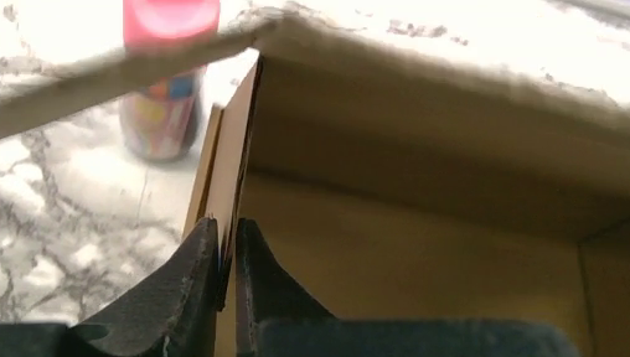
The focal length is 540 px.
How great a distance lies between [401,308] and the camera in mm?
322

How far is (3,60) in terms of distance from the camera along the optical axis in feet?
1.036

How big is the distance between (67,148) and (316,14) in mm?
208

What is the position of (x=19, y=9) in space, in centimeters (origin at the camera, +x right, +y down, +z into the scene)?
(-19.7, -11.3, 33.4)

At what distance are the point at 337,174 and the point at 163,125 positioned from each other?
0.326ft

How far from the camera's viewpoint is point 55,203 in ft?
0.951

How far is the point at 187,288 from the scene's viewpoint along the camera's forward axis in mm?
93

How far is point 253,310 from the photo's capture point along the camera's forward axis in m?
0.083

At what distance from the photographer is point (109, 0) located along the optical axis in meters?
0.357

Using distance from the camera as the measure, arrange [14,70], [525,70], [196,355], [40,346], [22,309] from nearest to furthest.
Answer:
[40,346]
[196,355]
[22,309]
[14,70]
[525,70]

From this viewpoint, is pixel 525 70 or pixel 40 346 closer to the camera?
pixel 40 346

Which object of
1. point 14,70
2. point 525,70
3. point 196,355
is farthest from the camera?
point 525,70

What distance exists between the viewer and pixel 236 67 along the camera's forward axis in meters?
0.364

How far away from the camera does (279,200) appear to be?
1.038 ft

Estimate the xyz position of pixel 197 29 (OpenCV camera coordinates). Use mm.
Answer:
(-49, -62, 219)

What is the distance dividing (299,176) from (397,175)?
5.9 centimetres

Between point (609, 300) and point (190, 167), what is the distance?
0.857 feet

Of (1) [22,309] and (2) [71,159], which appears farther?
(2) [71,159]

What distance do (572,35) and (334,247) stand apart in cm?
30.3

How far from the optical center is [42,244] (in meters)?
0.279

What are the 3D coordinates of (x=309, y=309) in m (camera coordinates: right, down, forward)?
(-0.001, 0.021, 0.087)

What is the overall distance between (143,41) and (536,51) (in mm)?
346

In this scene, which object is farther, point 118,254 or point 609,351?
point 609,351
